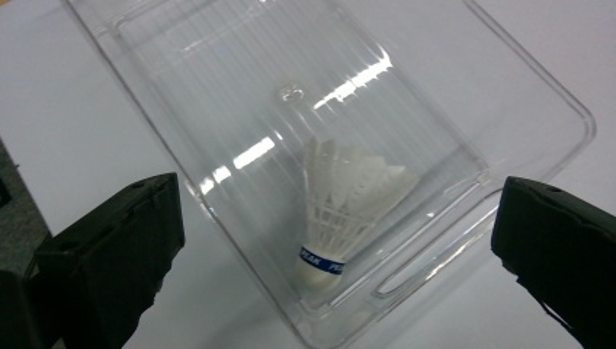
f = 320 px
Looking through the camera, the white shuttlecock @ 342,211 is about 6.8 inches away.
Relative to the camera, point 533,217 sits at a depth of 3.0 inches.
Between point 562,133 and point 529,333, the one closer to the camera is point 529,333.
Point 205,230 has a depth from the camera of 7.7 inches.
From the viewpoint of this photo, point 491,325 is 7.3 inches away.
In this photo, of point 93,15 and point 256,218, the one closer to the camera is point 256,218.
